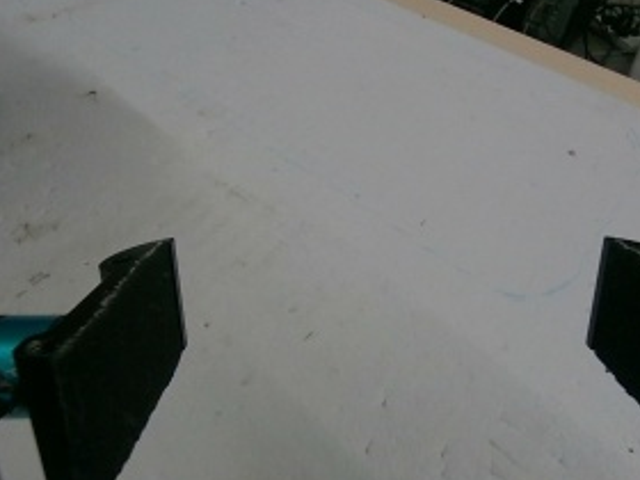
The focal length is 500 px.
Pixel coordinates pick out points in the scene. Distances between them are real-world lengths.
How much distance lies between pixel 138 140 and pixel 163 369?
0.23m

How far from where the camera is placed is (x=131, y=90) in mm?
324

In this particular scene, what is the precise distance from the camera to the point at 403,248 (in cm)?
24.7

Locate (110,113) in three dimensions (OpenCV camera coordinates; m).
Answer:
(-0.128, -0.078, 0.308)

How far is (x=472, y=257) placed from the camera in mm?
244

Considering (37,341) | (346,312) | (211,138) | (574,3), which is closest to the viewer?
(37,341)

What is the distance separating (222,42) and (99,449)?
13.72 inches

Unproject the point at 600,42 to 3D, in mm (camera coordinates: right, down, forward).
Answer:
(934, -660, 1617)

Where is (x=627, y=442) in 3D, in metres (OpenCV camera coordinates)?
(0.119, 0.078, 0.188)

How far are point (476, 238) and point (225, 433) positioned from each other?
151 mm

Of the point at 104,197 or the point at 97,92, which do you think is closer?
the point at 104,197

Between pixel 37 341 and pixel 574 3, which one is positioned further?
pixel 574 3

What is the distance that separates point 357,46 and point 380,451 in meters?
0.29

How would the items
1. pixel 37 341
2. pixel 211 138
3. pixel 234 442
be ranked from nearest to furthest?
pixel 37 341, pixel 234 442, pixel 211 138

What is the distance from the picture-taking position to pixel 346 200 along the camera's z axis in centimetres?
26.7

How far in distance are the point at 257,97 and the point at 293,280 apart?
0.15m

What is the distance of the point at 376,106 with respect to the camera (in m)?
0.32

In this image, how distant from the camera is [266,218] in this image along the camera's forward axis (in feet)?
0.84

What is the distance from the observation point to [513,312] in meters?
0.22

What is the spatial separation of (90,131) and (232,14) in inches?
6.47

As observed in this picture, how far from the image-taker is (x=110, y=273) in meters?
0.08

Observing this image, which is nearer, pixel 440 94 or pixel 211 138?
pixel 211 138

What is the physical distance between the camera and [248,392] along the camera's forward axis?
7.79 inches
